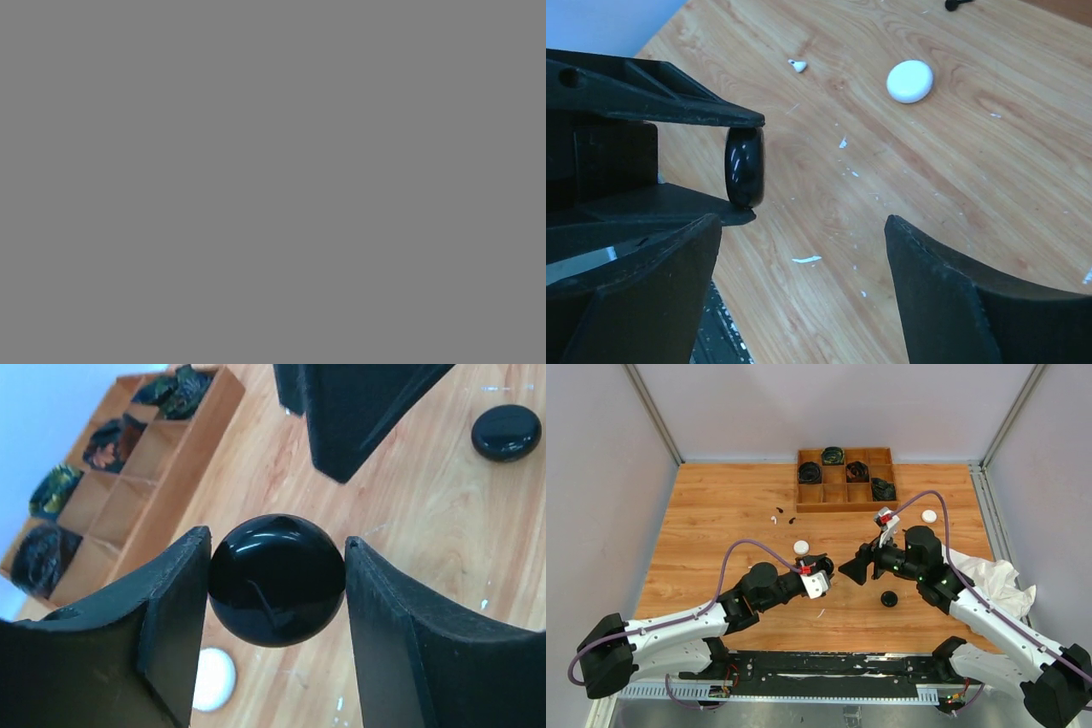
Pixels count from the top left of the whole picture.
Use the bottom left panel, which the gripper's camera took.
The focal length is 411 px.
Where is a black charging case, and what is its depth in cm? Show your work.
Pixel: (276, 585)
Edges: (276, 514), (276, 647)
Apparent span = 647 - 514 = 133 px
Actual span ~ 4.6 cm
Distance from the camera = focal length * actual span / apparent span = 411 * 4.6 / 133 = 14.2 cm
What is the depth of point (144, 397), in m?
0.505
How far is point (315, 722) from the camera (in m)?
0.300
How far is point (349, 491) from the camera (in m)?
0.384
